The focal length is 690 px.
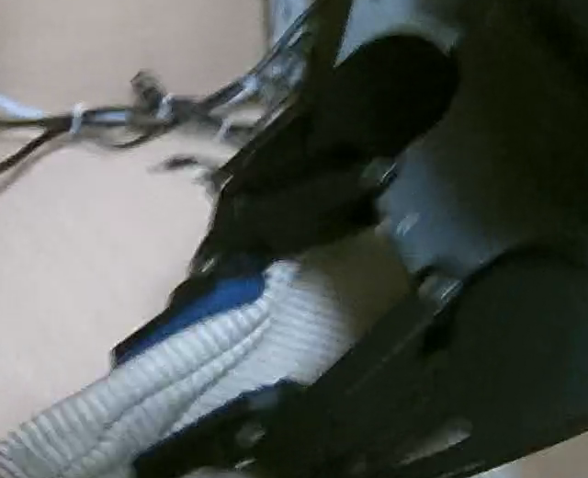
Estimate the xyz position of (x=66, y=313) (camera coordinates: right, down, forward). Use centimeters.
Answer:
(-11.4, 3.6, 33.1)

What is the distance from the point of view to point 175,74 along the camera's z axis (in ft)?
1.729

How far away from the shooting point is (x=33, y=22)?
428mm

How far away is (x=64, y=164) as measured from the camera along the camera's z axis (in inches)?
17.50

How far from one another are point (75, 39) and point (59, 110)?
0.055 m

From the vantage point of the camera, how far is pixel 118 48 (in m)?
0.482

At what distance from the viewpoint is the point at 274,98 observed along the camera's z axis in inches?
22.20

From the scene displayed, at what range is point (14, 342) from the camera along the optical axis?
305 millimetres

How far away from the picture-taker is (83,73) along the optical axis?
473mm

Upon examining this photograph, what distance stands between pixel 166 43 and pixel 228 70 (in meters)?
0.067

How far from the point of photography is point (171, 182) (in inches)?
18.12

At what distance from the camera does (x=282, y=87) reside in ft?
1.860

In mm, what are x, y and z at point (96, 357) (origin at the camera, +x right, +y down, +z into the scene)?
(-93, 55, 312)

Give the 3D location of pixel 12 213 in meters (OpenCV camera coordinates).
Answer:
(-0.168, -0.018, 0.388)
